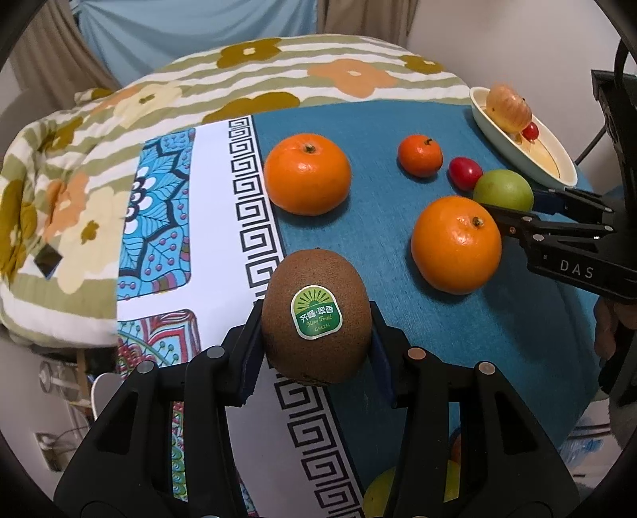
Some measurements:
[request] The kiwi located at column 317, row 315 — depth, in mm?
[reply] 87 mm
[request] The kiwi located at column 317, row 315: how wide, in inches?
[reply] 1.8 in
